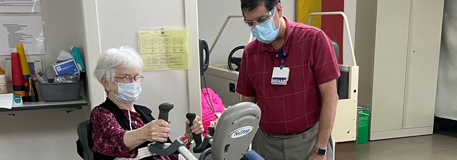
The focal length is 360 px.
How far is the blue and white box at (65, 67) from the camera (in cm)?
232.4
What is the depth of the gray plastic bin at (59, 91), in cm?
223.2
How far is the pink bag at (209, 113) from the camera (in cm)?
251.6
